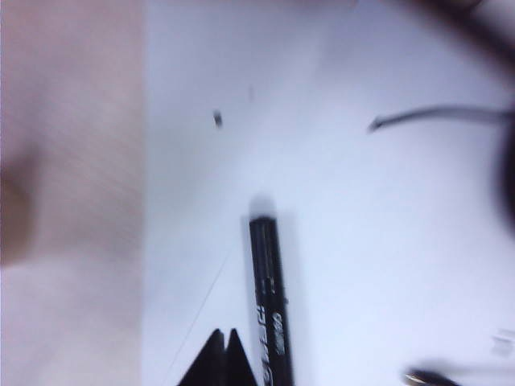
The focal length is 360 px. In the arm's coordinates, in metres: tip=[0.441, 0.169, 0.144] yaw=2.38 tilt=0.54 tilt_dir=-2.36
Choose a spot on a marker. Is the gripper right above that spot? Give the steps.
Marker: pixel (270, 301)
Spot straight below the gripper: (244, 255)
Offset right in the image ≈ 0.014 m
Offset up in the image ≈ -0.022 m
Image right, in the arm's axes = (cos(yaw), sin(yaw)) = (cos(2.38), sin(2.38)) = (-0.724, 0.690)
Image up, in the arm's axes = (-sin(yaw), cos(yaw)) = (-0.690, -0.724)
Move = offset right × image right + offset up × image up = 0.014 × (-0.724, 0.690) + (-0.022) × (-0.690, -0.724) = (0.005, 0.026) m
Target = tip + move = (0.441, 0.169) + (0.005, 0.026) = (0.446, 0.195) m
Distance to move = √(0.005² + 0.026²) = 0.026 m
Lined up (within 0.02 m)? 0.026 ≥ 0.02, so no
